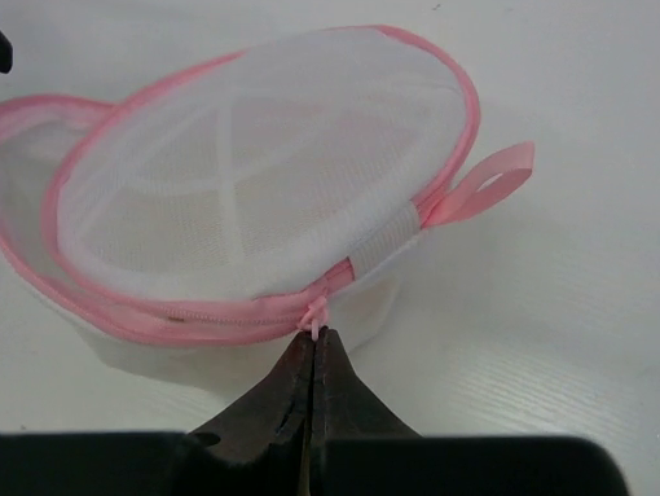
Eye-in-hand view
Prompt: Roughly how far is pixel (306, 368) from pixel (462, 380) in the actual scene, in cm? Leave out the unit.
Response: 17.0

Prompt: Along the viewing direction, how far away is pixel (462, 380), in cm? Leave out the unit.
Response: 25.8

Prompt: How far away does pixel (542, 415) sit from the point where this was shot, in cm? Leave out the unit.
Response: 24.6

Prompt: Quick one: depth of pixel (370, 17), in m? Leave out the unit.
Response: 0.333

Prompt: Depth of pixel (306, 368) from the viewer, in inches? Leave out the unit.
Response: 4.3

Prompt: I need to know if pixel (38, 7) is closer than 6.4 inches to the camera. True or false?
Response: false

